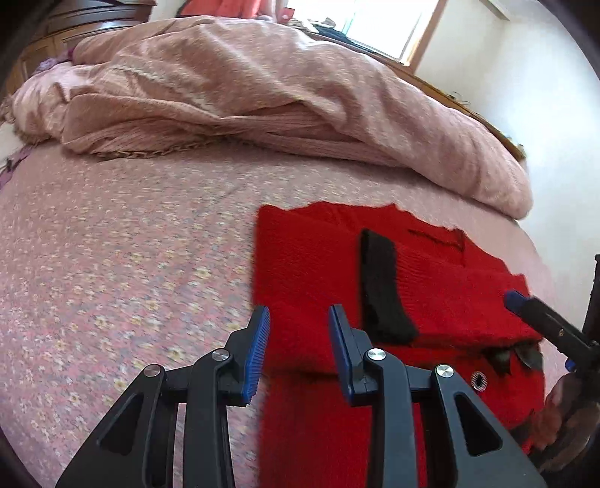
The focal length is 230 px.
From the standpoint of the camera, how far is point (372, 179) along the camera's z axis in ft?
1.13

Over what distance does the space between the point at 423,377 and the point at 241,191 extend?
24.0cm

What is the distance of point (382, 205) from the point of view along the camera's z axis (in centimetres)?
30.8

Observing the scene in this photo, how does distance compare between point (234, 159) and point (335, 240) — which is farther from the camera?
point (234, 159)

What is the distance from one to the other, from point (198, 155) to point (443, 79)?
268.5cm

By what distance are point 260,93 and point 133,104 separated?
0.17 m

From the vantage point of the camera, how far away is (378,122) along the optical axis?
28.5 centimetres

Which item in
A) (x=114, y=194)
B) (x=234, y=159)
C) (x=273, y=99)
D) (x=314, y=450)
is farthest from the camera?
(x=234, y=159)

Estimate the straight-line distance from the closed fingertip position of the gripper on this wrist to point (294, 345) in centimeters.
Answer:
2.8

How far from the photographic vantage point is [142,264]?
0.17m

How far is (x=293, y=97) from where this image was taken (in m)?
0.23

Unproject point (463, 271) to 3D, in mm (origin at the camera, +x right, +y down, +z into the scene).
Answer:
(204, 24, 237)

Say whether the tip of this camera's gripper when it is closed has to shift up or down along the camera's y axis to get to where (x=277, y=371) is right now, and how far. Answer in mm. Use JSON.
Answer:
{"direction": "down", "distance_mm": 42}

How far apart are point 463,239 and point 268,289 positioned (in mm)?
327

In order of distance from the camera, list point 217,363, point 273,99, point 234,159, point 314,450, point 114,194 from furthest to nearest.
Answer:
point 234,159, point 273,99, point 114,194, point 314,450, point 217,363

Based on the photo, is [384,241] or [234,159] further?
[234,159]

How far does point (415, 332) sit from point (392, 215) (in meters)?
0.17

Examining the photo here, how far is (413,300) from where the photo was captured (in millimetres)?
187

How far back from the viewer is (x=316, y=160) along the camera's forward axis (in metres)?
0.33

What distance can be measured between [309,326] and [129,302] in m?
0.14

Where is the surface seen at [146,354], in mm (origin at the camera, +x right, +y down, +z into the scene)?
(-107, 71, 124)

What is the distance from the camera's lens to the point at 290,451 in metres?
0.10

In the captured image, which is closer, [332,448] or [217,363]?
[217,363]

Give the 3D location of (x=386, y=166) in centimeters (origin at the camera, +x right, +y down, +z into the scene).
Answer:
(15.8, -15.8, 38.7)

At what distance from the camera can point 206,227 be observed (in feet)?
0.68

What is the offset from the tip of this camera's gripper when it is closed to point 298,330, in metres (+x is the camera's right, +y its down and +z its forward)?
(-0.001, 0.018, 0.020)

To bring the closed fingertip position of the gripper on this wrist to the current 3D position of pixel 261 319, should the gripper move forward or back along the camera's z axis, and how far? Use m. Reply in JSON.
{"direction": "back", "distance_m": 0.026}
